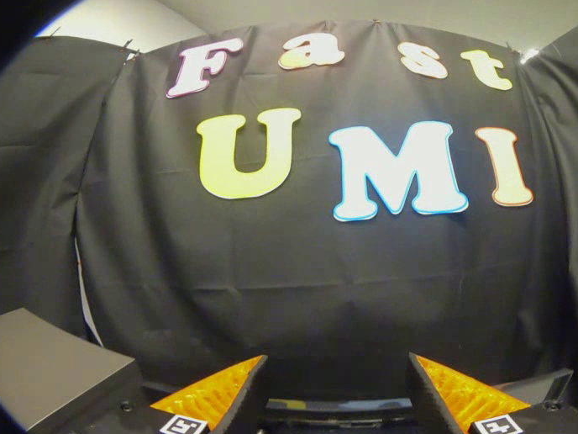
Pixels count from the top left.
Depth ordering question: the spot at pixel <181, 96> in front of the spot at pixel <521, 113> relative to the camera? Return a boolean.

false

Depth ordering question: the spot at pixel <144, 355> in front of the spot at pixel <444, 333> relative to the camera? Return a boolean.

false

In this photo, does the spot at pixel <182, 198> lie less than 130 cm from the point the shot was taken from? Return a boolean.

true

Depth estimate for the spot at pixel <133, 208>, please. [centimetres]

86.1

So how far away from us is the spot at pixel <310, 99> in this picture (centimetres)?

84.9

How far does the spot at pixel <444, 333> sit from the spot at pixel <181, 96> (centimetres)?

131.2

